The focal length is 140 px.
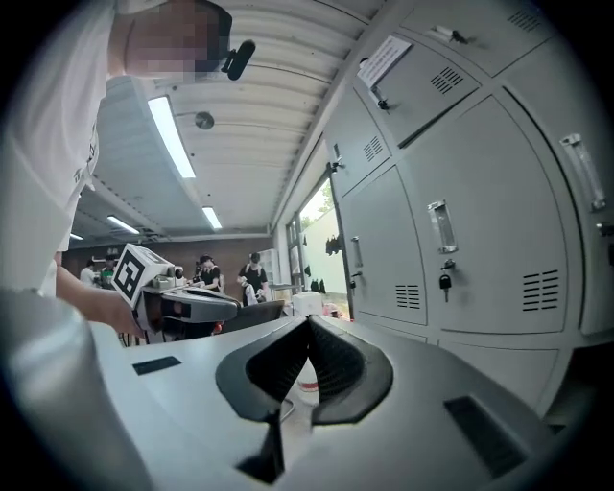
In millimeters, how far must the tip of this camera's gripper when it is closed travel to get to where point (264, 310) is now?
854

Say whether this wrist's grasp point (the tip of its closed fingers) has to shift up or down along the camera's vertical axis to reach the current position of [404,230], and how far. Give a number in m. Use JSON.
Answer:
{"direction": "up", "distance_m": 0.090}

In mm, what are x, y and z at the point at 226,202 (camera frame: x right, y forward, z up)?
(-1782, 2915, 946)

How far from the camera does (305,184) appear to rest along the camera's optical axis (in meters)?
2.363

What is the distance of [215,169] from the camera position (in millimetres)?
1937

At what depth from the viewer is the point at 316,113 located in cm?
134.9

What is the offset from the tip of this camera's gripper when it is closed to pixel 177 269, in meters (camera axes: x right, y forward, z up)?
(-0.207, 0.083, 0.013)

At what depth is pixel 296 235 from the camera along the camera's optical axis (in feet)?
10.870

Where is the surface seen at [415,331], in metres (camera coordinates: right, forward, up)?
(0.273, 0.283, -0.217)

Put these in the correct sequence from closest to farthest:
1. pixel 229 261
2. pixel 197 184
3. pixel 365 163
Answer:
pixel 365 163
pixel 197 184
pixel 229 261

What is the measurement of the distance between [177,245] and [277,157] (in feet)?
12.566

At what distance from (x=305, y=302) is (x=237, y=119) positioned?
7.550ft

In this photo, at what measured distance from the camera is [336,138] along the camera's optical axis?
22.28 inches

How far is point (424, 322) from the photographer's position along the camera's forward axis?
26.5 centimetres

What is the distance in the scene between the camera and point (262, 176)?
2378 mm

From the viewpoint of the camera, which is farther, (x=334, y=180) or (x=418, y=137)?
(x=334, y=180)

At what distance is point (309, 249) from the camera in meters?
2.835

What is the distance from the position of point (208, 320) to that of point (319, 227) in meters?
2.326

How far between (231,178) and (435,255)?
2817mm

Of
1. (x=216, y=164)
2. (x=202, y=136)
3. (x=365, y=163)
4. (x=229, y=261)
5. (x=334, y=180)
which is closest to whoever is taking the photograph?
(x=365, y=163)

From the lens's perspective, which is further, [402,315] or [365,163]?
[365,163]

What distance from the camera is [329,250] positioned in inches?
83.27

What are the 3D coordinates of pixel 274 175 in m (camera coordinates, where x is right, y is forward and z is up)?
(-0.578, 2.419, 1.244)

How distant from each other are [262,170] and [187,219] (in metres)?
2.582

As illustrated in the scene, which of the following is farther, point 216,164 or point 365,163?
point 216,164

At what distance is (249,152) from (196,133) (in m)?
0.773

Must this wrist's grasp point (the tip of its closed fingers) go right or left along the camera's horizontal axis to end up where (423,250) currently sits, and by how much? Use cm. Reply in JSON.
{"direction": "right", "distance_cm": 27.2}
